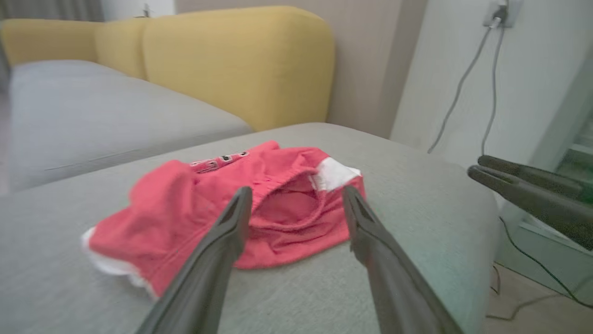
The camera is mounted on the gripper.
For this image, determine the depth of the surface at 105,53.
69.1 in
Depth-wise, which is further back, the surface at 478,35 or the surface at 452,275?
the surface at 478,35
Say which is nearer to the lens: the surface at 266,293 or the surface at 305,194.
the surface at 266,293
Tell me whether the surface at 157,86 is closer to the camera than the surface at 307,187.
no
